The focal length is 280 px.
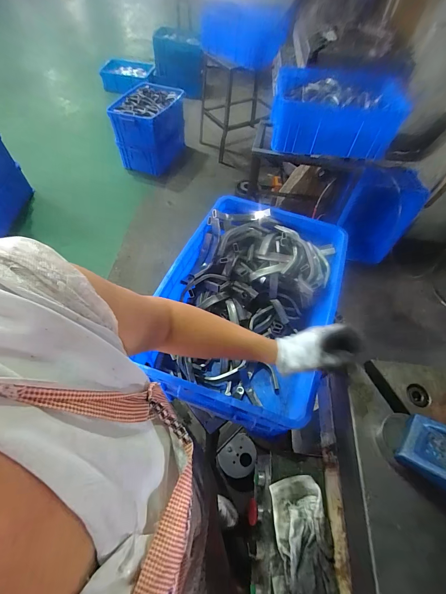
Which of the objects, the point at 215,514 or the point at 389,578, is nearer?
the point at 389,578

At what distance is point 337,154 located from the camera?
3.957ft

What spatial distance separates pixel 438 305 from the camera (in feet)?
4.85

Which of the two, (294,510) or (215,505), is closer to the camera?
(294,510)

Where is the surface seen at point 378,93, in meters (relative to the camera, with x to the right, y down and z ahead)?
(0.732, -0.962, 1.307)

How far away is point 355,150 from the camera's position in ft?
3.97

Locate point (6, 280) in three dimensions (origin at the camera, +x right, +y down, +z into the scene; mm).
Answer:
(-129, -10, 165)

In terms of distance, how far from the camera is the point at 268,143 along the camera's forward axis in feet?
4.06

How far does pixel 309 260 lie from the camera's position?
68.1 centimetres

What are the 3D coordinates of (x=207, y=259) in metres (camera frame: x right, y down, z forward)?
(-0.040, -0.094, 0.701)

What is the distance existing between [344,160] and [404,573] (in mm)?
1510

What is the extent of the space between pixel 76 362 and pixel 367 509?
392 millimetres

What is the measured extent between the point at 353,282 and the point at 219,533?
1432 millimetres

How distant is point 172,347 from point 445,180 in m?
1.80

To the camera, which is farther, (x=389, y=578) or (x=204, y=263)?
(x=204, y=263)

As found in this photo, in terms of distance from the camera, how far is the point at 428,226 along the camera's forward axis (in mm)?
1756

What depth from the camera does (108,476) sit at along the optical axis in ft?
0.58

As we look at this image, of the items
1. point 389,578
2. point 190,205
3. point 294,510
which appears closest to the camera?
point 389,578

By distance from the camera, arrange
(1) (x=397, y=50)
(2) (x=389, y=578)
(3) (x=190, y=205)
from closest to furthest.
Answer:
(2) (x=389, y=578)
(1) (x=397, y=50)
(3) (x=190, y=205)

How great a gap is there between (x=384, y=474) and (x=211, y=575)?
88.7 centimetres

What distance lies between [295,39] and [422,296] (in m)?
1.54

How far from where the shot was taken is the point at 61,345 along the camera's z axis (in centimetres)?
17.9

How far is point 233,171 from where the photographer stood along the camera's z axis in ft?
7.74
